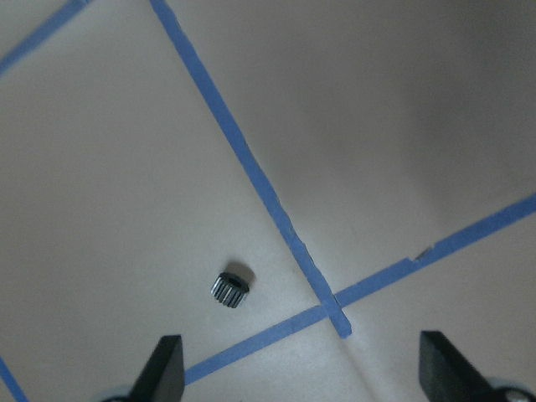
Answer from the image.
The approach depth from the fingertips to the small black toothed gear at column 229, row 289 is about 9 centimeters.
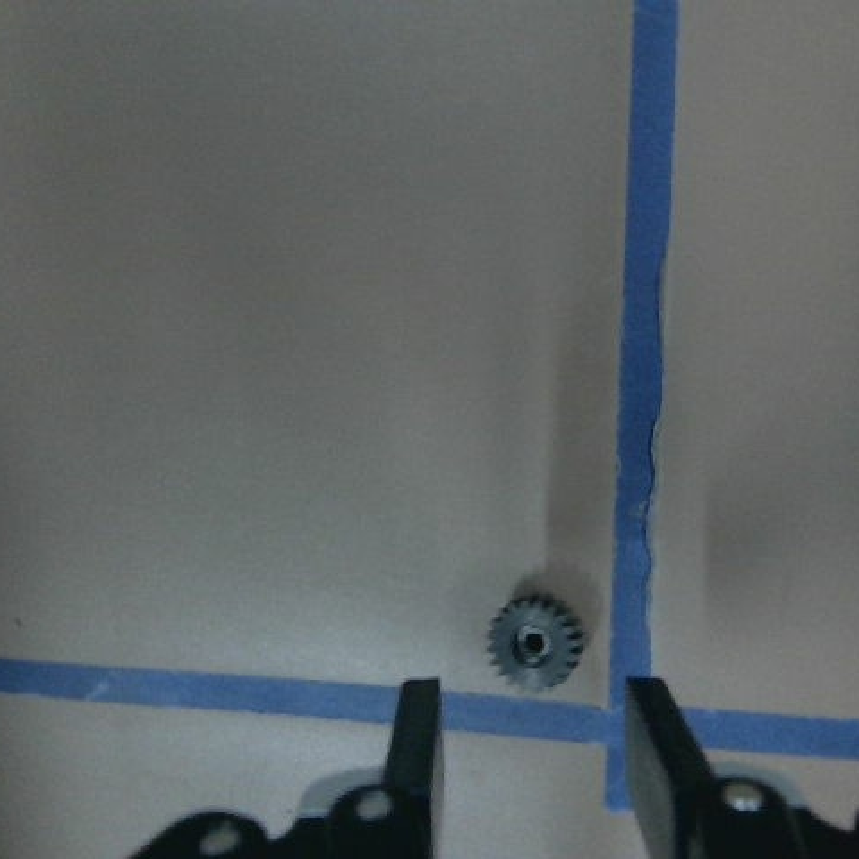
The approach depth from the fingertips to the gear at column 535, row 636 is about 4 centimeters.
